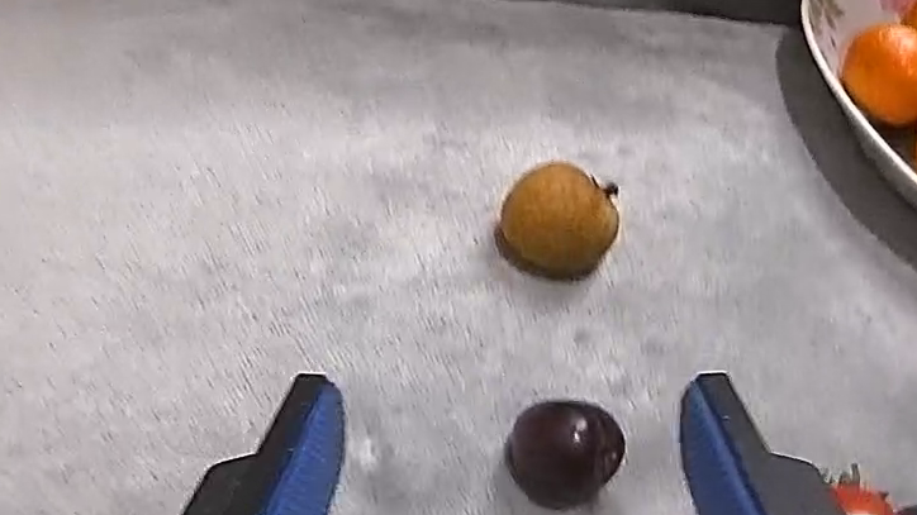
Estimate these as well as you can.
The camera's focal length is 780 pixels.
<question>If the image were rotated 180 degrees, which side would the floral plate at 859,123 be on, left or right?</question>
<answer>left</answer>
<question>Would shoving the floral plate at 859,123 rightward bring it closer to the middle of the picture?</question>
<answer>no</answer>
<question>If objects in the photo were listed from top to bottom, which of the tan round fruit at 561,220 or the dark plum at 564,452 would come later?</question>
<answer>the dark plum</answer>
